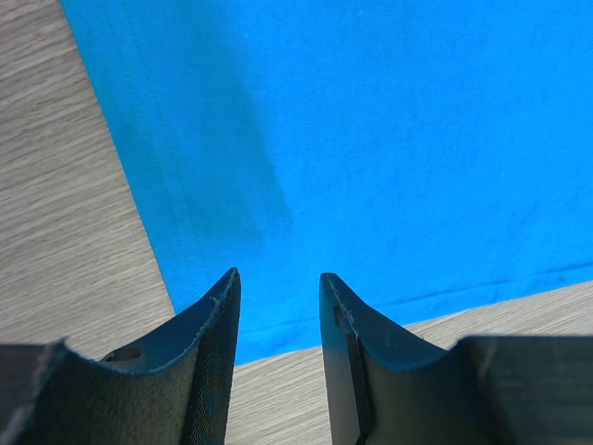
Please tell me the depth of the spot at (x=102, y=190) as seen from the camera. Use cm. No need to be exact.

Somewhere near 17 cm.

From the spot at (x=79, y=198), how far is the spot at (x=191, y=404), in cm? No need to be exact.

About 13 cm.

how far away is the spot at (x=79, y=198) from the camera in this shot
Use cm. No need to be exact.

It's about 17 cm away.

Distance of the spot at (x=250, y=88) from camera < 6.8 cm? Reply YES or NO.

NO

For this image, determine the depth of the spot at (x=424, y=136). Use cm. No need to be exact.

It's about 18 cm away.

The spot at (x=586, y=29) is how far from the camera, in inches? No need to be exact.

Estimated at 7 in.

